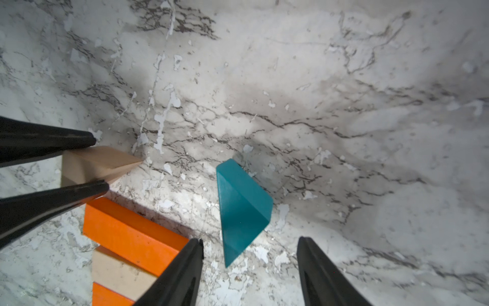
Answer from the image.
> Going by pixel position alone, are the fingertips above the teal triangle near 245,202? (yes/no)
no
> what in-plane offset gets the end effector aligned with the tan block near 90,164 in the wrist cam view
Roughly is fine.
left by 97 mm, up by 35 mm
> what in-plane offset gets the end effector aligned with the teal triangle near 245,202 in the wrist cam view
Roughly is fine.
left by 1 mm, up by 27 mm
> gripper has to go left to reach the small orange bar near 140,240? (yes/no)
yes
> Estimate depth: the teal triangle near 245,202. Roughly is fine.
88 mm
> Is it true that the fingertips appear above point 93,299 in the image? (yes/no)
yes
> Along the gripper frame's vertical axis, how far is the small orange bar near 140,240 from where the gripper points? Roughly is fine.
down by 25 mm
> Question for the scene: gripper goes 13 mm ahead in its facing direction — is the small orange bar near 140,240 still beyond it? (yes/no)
yes
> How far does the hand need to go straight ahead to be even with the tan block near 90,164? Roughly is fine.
28 mm
